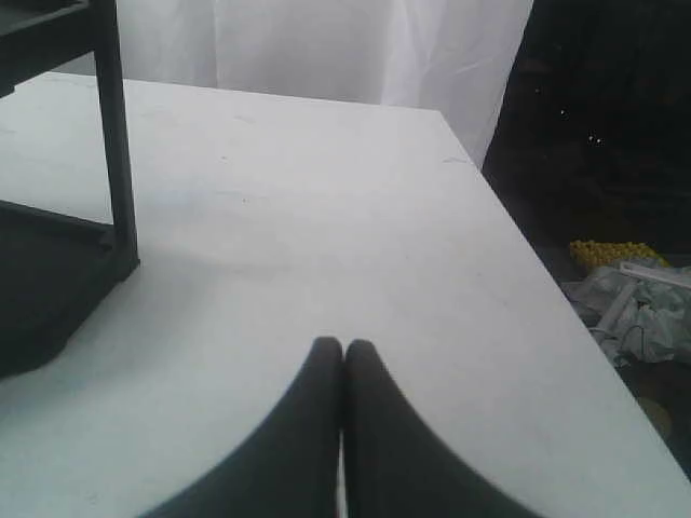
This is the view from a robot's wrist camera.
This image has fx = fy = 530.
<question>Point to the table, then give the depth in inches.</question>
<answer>x=323, y=217, 16.2 inches</answer>
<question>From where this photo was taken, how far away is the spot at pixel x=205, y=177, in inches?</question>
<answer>17.5 inches</answer>
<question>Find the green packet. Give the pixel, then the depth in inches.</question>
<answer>This image doesn't seem to have a green packet in it.</answer>
